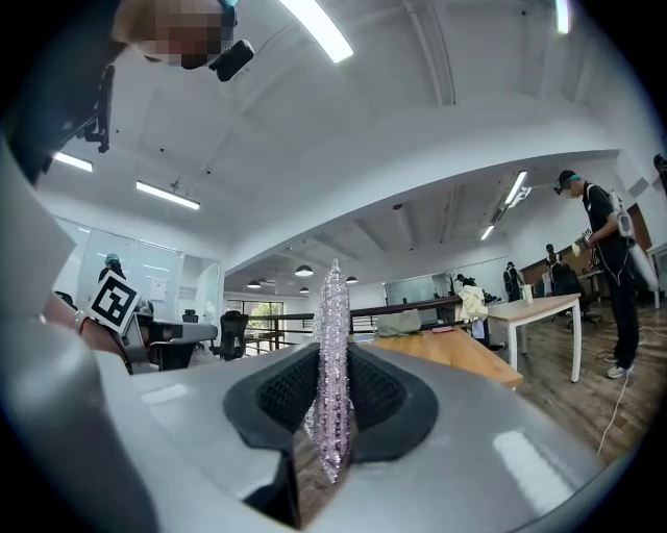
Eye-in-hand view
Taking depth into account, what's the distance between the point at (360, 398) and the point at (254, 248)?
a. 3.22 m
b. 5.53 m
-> a
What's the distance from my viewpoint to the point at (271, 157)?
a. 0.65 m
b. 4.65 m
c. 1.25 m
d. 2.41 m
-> d
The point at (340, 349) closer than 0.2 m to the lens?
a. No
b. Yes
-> b
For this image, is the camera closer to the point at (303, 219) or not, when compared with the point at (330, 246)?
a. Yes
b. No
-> a
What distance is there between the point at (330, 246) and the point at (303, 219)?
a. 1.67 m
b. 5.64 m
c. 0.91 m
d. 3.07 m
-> d
